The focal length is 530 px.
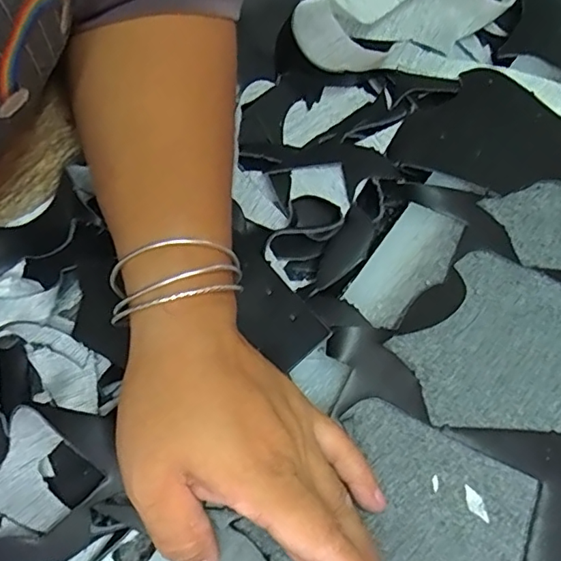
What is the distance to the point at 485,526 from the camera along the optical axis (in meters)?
0.270

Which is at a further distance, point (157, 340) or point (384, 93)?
point (384, 93)

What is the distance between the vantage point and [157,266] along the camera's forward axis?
0.246 meters

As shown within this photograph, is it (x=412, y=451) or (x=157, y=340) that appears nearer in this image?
(x=157, y=340)

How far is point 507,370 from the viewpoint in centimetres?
30.3

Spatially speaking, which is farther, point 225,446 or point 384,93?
point 384,93

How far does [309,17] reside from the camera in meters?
0.336

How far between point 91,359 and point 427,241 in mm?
212

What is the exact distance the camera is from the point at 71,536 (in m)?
0.258

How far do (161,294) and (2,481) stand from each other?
129 mm

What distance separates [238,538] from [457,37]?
39.1cm

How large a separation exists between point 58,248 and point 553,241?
1.005 feet

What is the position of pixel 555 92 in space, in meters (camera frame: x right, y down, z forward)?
(0.194, -0.133, 0.370)

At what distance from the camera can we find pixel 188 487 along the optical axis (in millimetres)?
225

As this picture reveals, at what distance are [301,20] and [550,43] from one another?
0.239 m

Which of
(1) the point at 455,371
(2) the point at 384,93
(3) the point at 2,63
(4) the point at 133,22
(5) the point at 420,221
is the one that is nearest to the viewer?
(3) the point at 2,63

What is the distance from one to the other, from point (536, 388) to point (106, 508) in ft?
0.779

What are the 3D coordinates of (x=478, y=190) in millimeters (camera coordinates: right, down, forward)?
(129, -58, 342)

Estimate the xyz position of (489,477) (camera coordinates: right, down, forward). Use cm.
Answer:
(10.9, 10.3, 27.9)

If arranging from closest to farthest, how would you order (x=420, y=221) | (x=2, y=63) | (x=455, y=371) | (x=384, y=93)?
(x=2, y=63) < (x=455, y=371) < (x=420, y=221) < (x=384, y=93)

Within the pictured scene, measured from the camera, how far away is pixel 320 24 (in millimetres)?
329

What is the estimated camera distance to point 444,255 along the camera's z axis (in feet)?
1.069

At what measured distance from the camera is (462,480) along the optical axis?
277 mm
